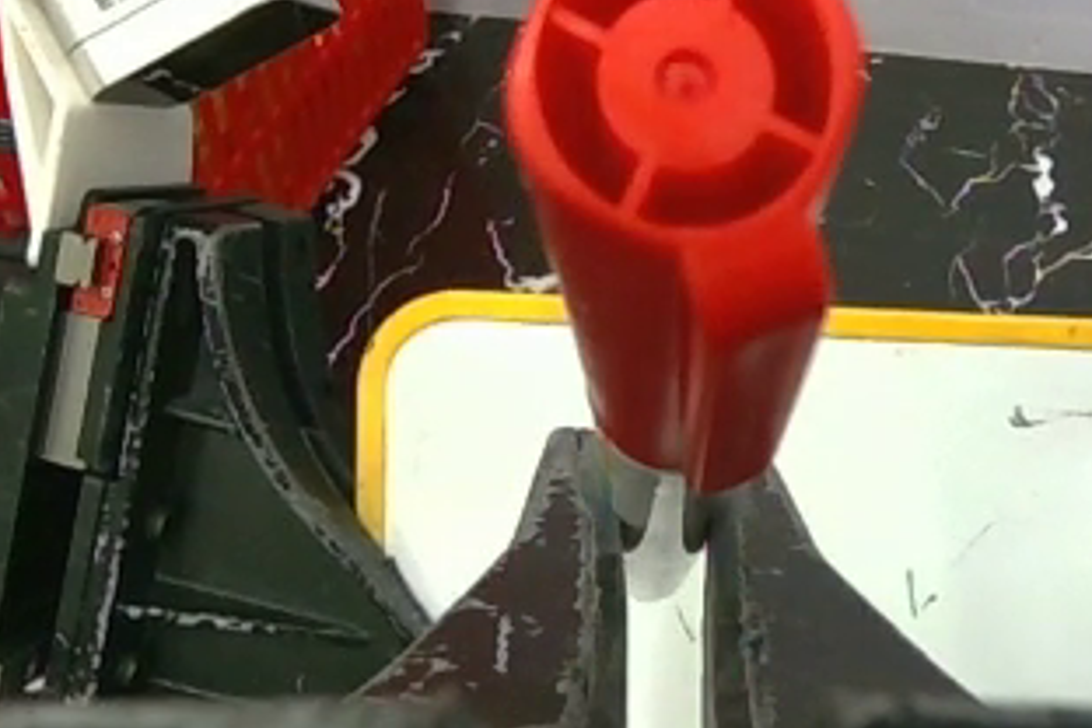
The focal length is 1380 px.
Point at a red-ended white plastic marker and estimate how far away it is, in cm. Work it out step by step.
Position in the image: (687, 61)
Opposite edges: (522, 172), (816, 218)
Span in pixels = √((816 − 522)² + (218 − 172)²) = 298 px
True span ≈ 1.3 cm
Distance from the camera = focal length × true span ÷ span in pixels = 1380 × 1.3 ÷ 298 = 6.0 cm
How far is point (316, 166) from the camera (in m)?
0.573
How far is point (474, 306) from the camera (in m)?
0.269
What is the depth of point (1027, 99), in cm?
62.6
